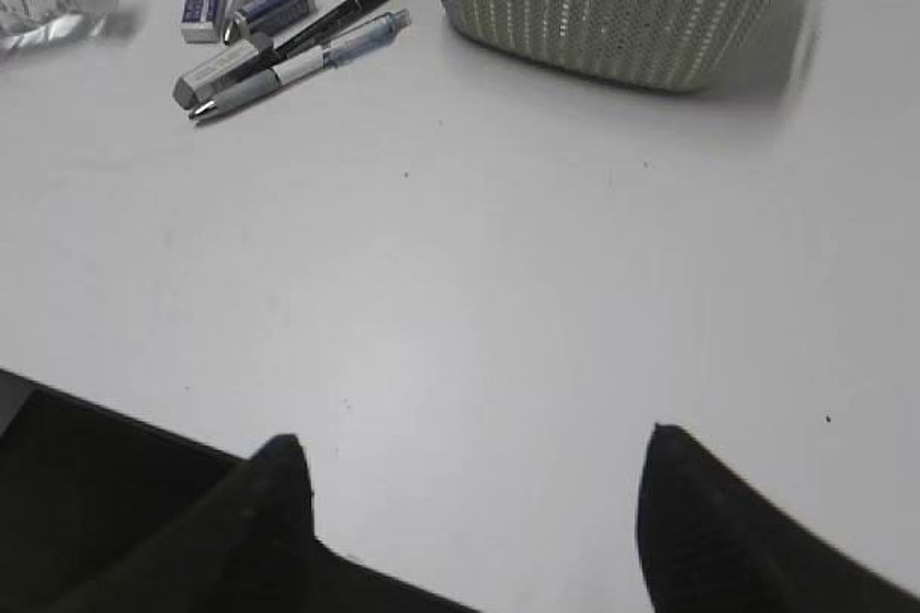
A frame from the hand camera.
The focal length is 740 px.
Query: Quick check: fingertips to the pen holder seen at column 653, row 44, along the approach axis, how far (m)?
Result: About 0.330 m.
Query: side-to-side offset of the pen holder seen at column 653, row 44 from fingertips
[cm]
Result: About 10.1 cm right, I think.
